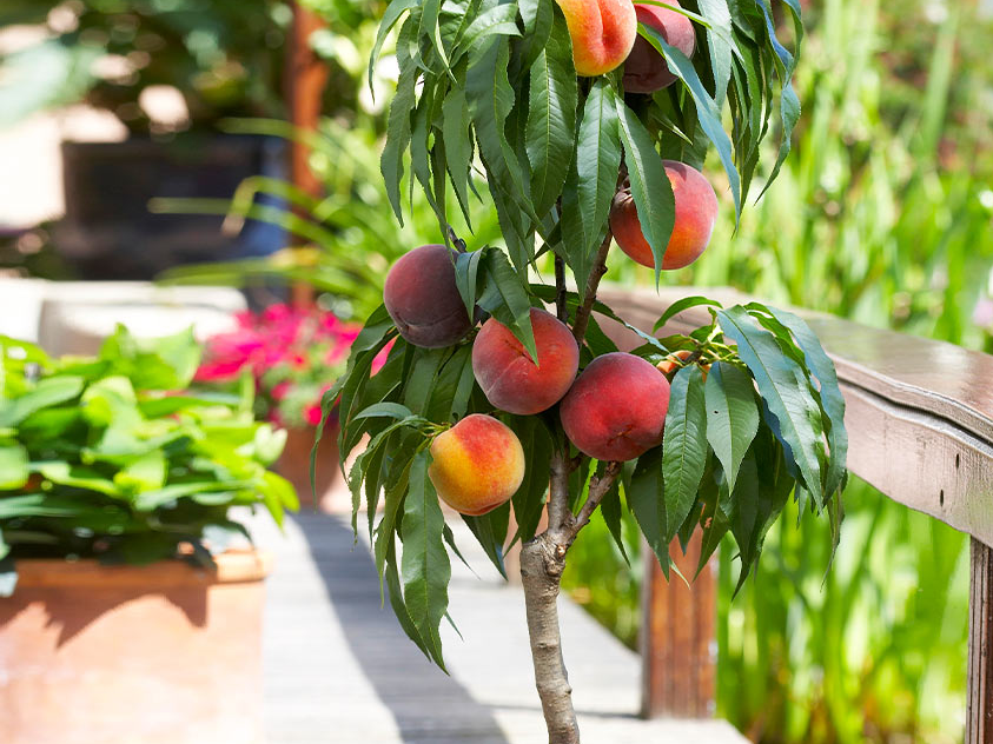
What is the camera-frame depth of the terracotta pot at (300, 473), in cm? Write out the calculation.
Edges: (329, 423), (329, 511)
Physical size across the view ≈ 25.3 cm
Size in pixels = 511 - 423 = 88 px
Focal length ≈ 3030 px
Depth = focal length · physical size / size in pixels = 3030 · 25.3 / 88 = 871.1 cm
